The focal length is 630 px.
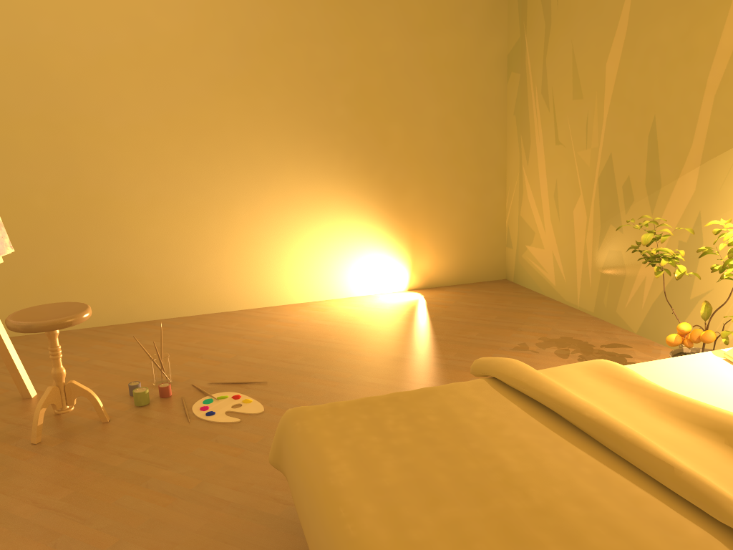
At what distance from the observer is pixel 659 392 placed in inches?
76.3

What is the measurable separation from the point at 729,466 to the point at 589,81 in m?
3.04

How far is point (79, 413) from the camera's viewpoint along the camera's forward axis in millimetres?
3074

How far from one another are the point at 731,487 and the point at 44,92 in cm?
429

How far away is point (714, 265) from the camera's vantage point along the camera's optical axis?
2.68 meters

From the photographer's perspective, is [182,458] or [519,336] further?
[519,336]

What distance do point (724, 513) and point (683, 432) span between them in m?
0.45

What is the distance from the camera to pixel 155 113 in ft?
14.2

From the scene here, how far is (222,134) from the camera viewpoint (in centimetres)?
448

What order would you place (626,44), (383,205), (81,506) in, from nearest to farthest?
(81,506), (626,44), (383,205)

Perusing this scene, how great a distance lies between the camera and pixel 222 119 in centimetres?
446

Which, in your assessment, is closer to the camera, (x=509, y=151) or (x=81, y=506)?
(x=81, y=506)

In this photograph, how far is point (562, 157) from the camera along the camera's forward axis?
441 centimetres

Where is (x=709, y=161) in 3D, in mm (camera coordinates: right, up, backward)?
(1729, 572, -3198)

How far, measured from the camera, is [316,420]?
193 cm

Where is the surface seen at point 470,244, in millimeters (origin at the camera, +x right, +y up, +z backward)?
(855, 250, -5213)

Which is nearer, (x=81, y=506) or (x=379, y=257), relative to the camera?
(x=81, y=506)

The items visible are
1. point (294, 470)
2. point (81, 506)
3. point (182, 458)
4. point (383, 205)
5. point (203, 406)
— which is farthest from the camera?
point (383, 205)

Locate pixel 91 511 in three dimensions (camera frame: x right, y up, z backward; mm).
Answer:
(-975, -840, -2254)

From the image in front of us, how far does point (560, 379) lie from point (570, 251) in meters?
2.44

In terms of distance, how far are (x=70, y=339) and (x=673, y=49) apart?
405 cm

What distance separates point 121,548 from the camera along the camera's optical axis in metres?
2.05

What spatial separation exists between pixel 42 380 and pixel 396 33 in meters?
3.32
